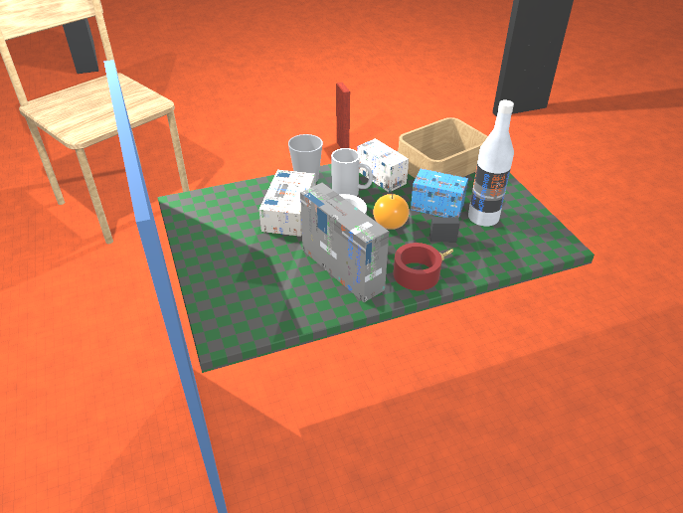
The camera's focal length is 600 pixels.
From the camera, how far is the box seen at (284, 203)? Depth: 139 centimeters.
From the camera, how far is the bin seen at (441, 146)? Depth: 171 centimeters.
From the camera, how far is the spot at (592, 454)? Depth: 173 centimeters.
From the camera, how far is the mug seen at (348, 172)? Depth: 146 centimeters.
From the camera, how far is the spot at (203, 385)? Depth: 193 centimeters.
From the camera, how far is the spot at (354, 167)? Depth: 146 centimeters.
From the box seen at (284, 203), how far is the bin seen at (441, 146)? 55 centimeters
